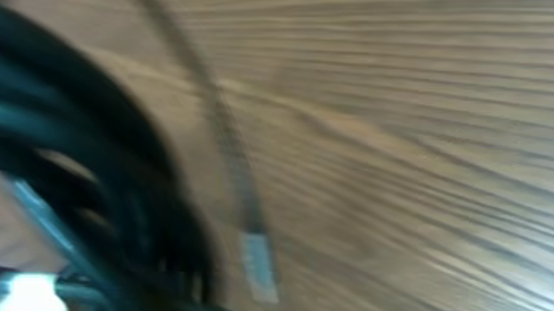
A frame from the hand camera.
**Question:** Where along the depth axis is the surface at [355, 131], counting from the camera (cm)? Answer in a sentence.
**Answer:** The surface at [355, 131] is at a depth of 27.5 centimetres.

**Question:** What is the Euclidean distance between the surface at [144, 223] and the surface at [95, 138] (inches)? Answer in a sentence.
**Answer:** The distance of the surface at [144, 223] from the surface at [95, 138] is about 0.8 inches.

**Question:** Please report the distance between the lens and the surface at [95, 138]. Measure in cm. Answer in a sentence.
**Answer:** Relative to the camera, the surface at [95, 138] sits at a depth of 9.3 centimetres.

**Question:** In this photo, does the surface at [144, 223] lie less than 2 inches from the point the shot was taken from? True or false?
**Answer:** false

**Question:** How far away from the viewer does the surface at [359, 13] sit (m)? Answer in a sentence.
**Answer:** From the viewpoint of this photo, the surface at [359, 13] is 0.306 metres away.

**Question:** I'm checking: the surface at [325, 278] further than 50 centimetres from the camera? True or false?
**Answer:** false

